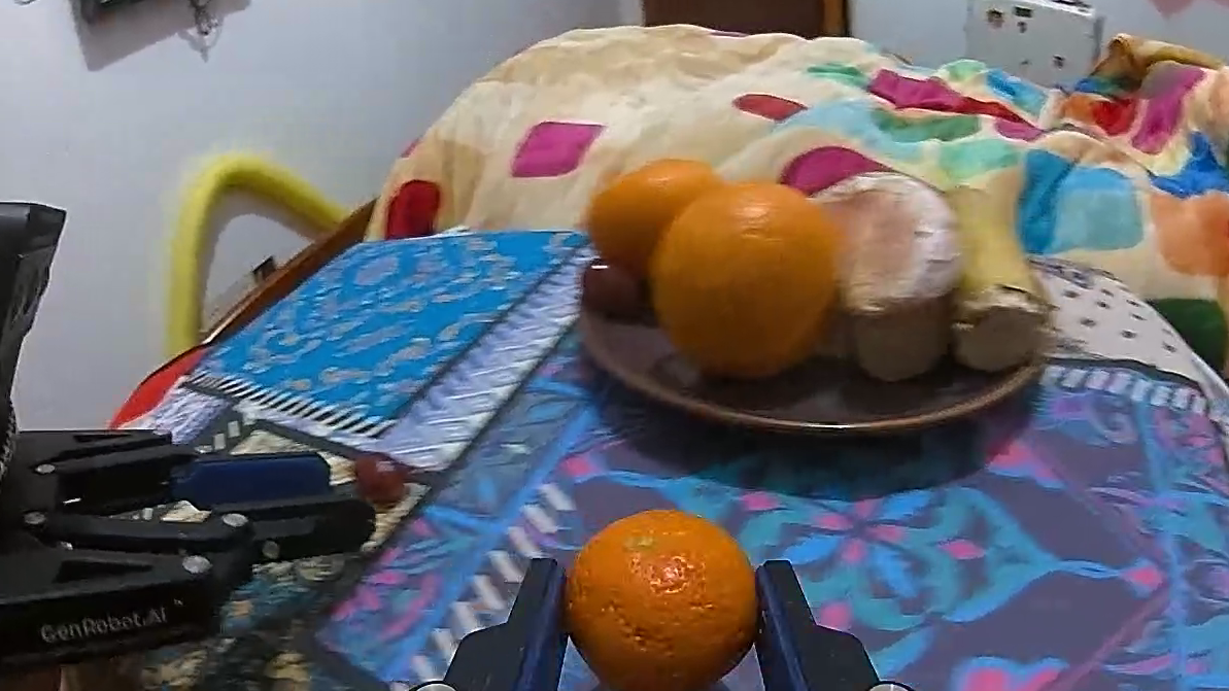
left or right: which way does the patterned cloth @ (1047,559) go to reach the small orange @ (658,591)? Left.
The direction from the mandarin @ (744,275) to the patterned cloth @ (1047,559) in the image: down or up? Down.
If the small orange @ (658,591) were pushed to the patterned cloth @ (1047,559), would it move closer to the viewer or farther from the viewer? Farther.
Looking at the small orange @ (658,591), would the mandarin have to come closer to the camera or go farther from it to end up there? Closer.
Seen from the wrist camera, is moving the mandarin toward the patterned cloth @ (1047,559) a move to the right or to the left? Right.
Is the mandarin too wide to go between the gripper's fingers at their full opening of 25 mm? Yep.
